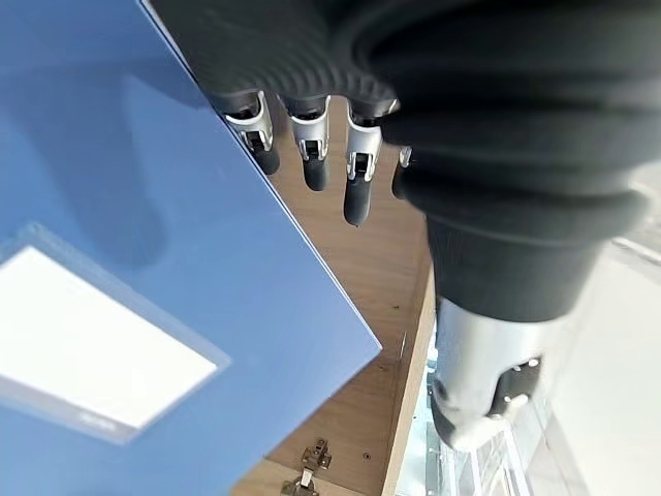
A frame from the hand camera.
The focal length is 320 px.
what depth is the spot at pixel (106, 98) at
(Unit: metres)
~0.102 m
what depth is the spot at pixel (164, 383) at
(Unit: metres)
~0.159 m
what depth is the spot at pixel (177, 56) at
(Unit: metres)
~0.104 m
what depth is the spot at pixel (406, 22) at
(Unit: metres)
~0.048 m
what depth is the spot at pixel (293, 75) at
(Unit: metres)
~0.071 m
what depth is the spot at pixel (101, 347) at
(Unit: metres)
~0.138 m
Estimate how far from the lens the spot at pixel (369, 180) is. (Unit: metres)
~0.166 m
